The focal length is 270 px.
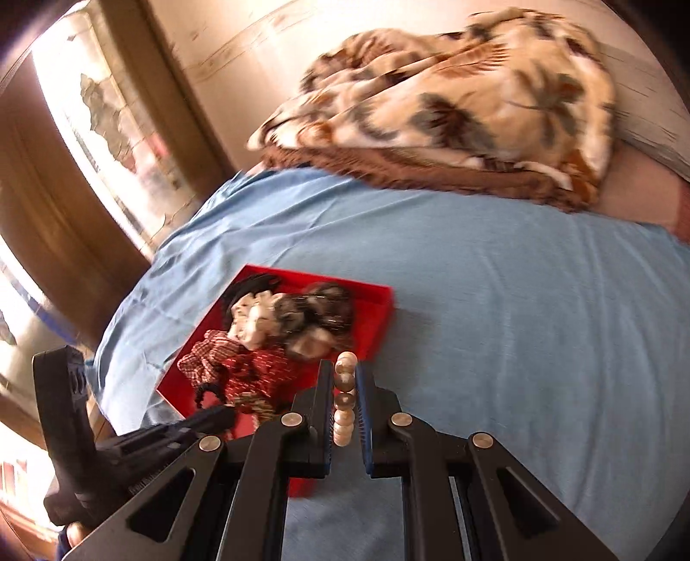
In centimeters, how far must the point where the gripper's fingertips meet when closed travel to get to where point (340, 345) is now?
13.9

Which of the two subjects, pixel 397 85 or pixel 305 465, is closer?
pixel 305 465

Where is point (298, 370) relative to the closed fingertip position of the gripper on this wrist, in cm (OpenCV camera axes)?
(-4.5, 3.9, 13.9)

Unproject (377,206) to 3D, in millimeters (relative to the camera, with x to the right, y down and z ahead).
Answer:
(67, -162, 449)

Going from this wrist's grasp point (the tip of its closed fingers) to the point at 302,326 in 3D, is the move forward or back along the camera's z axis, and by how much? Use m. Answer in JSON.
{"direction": "forward", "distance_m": 0.148}

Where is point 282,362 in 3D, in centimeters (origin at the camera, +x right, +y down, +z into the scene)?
(-5.7, 6.4, 25.3)

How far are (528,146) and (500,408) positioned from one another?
0.395 meters

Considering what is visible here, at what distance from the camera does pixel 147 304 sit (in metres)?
0.475

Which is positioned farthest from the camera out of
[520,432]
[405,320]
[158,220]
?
[158,220]

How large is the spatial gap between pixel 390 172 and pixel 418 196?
8.2 cm

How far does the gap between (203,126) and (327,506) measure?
1.333 m

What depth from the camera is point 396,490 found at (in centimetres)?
17.8

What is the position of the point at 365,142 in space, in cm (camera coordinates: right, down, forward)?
(4.9, -29.5, 43.7)

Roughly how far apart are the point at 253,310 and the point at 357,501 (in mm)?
227

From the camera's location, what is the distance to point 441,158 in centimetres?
39.8

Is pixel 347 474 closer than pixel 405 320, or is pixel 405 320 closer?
pixel 347 474

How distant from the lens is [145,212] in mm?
814

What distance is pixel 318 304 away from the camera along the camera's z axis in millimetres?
272

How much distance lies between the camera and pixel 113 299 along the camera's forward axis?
0.746 meters

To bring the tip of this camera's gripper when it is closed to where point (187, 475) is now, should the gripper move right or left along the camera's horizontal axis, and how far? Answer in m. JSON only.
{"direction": "left", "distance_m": 0.042}

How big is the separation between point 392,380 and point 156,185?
1.124 meters

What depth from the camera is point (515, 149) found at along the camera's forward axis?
310 mm

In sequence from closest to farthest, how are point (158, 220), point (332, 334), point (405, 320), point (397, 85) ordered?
point (332, 334) < point (405, 320) < point (397, 85) < point (158, 220)

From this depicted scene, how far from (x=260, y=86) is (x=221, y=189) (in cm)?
48.3

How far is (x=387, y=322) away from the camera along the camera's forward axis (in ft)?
0.931

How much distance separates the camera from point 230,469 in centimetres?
6.0
